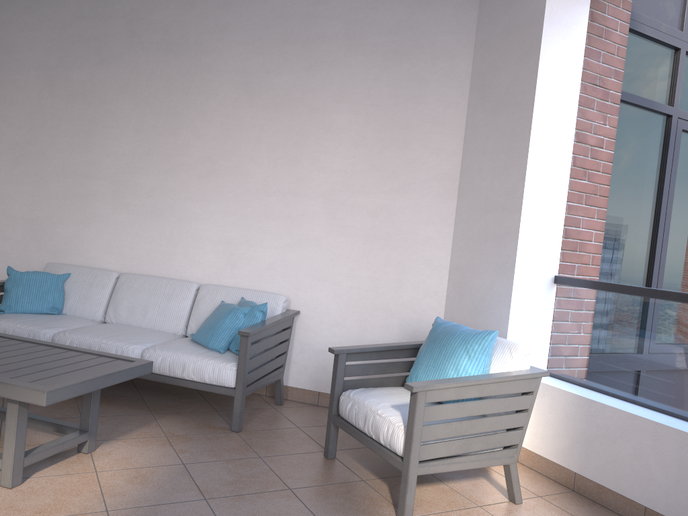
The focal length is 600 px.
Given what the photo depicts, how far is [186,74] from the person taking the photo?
4473 millimetres

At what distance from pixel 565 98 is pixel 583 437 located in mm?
1905

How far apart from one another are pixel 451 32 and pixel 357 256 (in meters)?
1.61

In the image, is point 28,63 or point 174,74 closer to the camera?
point 174,74

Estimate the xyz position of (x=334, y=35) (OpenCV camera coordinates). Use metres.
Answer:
(-0.06, -1.55, 4.14)

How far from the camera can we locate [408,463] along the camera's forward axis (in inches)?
101

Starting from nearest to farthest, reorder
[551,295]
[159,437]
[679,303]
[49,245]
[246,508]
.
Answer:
[246,508] → [679,303] → [159,437] → [551,295] → [49,245]

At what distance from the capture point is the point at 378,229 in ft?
13.3

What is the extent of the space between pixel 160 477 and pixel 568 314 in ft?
7.81

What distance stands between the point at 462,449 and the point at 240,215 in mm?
2411

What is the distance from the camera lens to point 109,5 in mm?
4665

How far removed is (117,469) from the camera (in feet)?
9.17

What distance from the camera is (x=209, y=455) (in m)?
3.07

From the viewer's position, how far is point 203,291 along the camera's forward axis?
4.20 metres

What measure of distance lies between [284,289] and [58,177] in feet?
7.02

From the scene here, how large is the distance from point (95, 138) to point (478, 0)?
305 centimetres

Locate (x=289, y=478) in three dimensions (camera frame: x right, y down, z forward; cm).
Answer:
(-27, 107, 290)

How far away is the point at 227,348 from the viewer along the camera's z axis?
369cm

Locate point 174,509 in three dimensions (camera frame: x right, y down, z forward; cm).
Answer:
(-70, 104, 246)

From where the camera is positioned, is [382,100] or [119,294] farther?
[119,294]

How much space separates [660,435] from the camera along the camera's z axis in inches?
108

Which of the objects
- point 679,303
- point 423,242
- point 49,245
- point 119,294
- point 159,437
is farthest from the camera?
point 49,245
